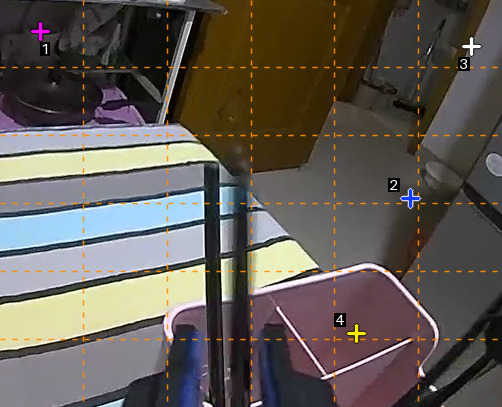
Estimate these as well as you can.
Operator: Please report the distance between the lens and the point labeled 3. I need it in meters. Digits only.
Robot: 2.68
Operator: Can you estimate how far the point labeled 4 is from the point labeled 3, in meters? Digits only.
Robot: 2.96
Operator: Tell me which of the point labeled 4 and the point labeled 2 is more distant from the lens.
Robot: point labeled 2
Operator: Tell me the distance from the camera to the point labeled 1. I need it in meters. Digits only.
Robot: 1.37
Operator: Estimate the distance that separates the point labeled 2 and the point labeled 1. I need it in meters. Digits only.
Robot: 1.99
